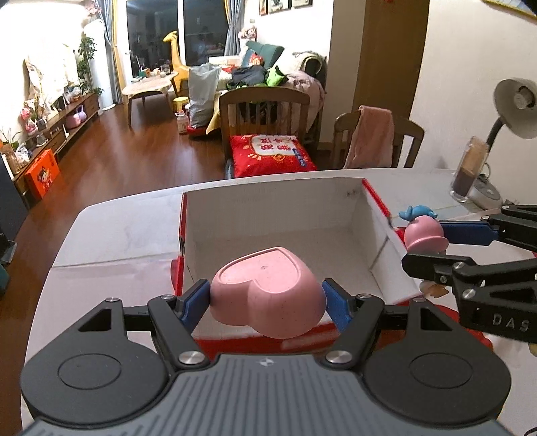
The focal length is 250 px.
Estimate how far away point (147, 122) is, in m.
2.866
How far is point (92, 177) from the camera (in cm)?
192.7
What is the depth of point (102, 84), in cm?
318.0
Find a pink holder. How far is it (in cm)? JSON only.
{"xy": [267, 291], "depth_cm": 12.2}
